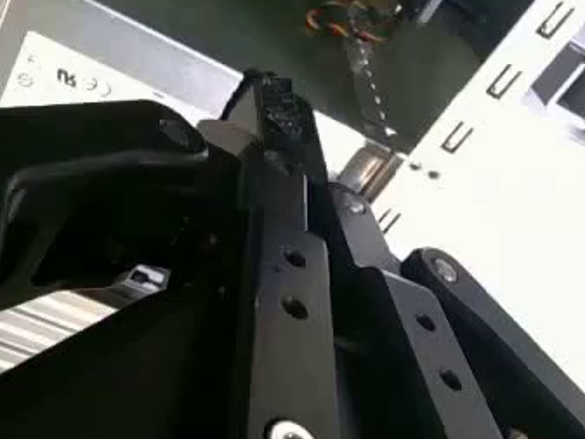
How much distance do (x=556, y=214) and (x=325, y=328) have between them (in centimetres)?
40.5

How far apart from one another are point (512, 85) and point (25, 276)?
0.521 ft

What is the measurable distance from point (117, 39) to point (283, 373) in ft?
0.520

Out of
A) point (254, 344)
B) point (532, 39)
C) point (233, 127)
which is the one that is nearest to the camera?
point (254, 344)

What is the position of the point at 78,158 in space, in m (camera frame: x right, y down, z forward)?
(-0.029, -0.008, 0.090)

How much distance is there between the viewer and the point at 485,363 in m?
0.106

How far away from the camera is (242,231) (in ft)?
0.320

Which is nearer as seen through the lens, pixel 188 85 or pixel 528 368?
pixel 528 368

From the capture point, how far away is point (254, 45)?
23.7 cm

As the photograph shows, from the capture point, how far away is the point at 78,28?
202mm

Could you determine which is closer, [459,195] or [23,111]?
[23,111]

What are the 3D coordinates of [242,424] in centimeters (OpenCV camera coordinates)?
(-0.5, 1.9, 6.5)

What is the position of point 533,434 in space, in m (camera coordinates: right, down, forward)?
(0.032, 0.029, 0.098)

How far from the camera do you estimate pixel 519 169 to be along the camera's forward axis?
1.410 feet

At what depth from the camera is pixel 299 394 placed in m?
0.072

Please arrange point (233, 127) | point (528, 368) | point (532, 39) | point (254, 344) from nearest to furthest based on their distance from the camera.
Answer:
point (254, 344), point (528, 368), point (233, 127), point (532, 39)

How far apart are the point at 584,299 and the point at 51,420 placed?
496 mm

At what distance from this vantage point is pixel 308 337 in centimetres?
8.1

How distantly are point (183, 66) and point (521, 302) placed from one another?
0.365 m

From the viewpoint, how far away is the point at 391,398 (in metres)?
0.087

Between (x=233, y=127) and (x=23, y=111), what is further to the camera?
(x=233, y=127)

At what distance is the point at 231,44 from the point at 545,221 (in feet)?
0.985

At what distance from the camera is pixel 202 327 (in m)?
0.084
